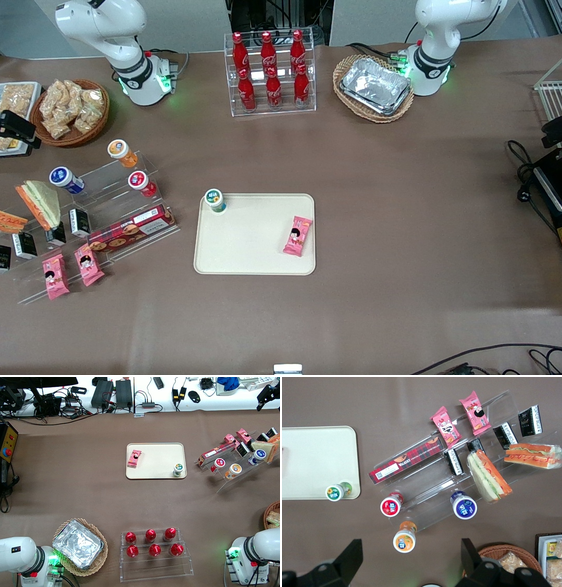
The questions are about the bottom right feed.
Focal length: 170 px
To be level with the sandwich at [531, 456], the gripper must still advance 0.248m.
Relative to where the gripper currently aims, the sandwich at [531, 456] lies 0.259m right and 0.084m up.
